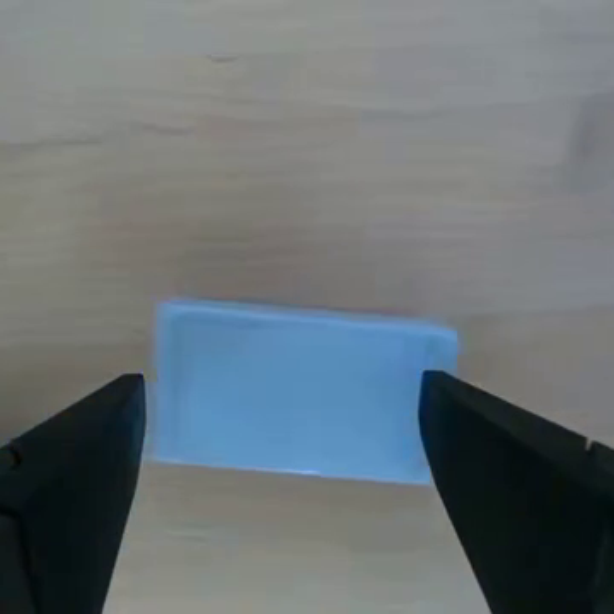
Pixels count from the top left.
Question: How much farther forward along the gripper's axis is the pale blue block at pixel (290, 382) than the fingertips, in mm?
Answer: 13 mm

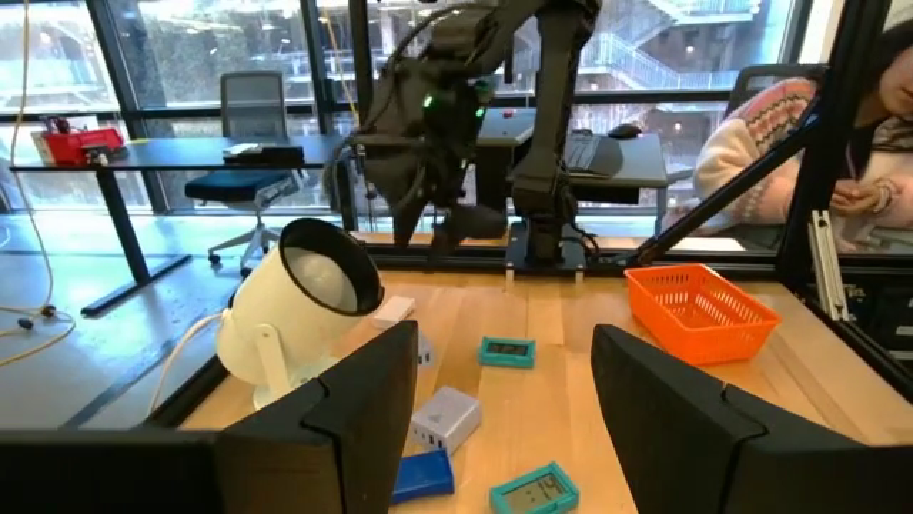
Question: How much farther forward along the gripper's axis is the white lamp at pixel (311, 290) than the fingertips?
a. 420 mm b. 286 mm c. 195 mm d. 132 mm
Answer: b.

